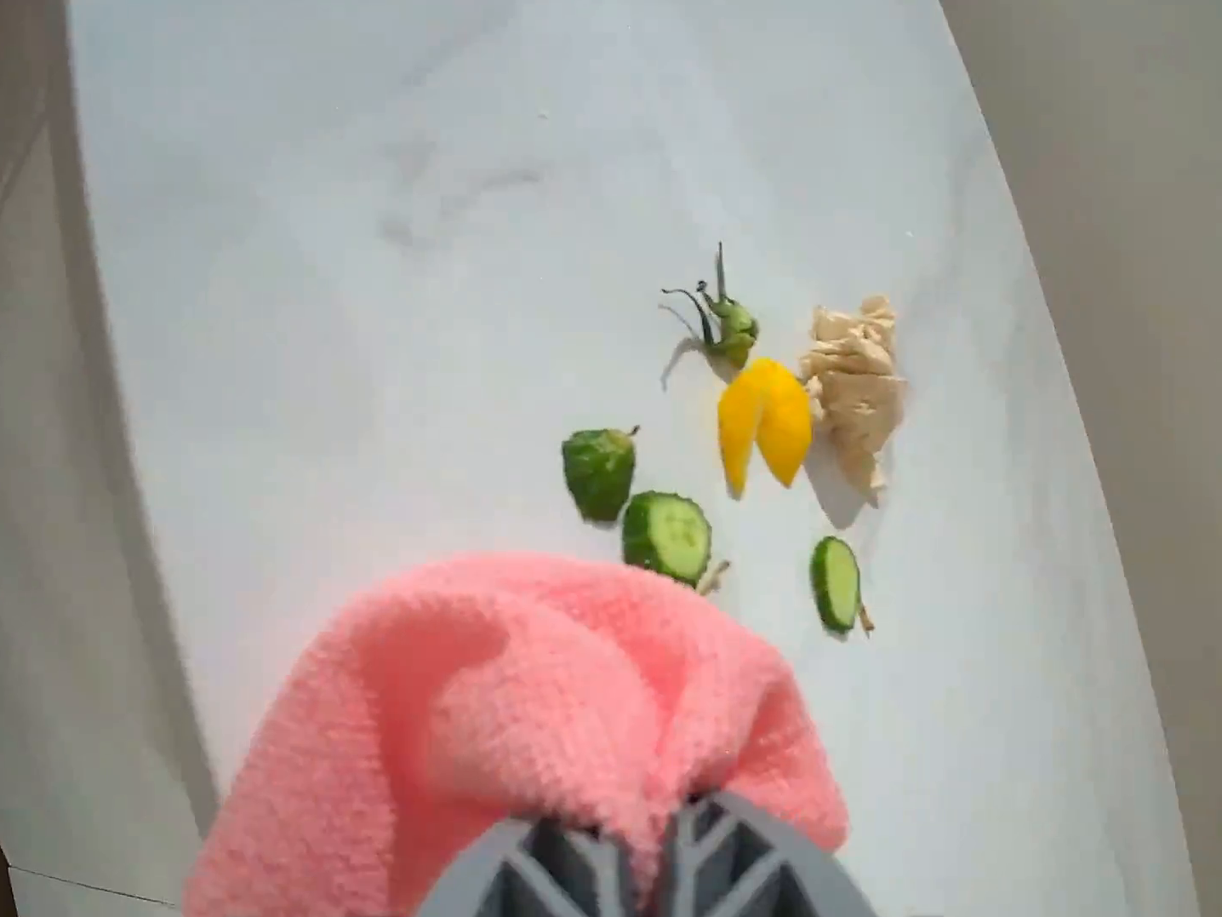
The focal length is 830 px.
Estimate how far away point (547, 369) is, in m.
0.187
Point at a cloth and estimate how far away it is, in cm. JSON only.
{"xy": [523, 708], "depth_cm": 10.7}
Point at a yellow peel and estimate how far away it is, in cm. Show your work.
Location: (773, 429)
Endpoints: (754, 361), (774, 476)
Size in the image = √((774 − 754)² + (476 − 361)²) = 117 px
Physical size ≈ 3.6 cm
Depth = focal length × physical size / size in the image = 830 × 3.6 / 117 = 25.5 cm
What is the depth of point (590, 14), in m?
0.237
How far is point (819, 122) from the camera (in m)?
0.377
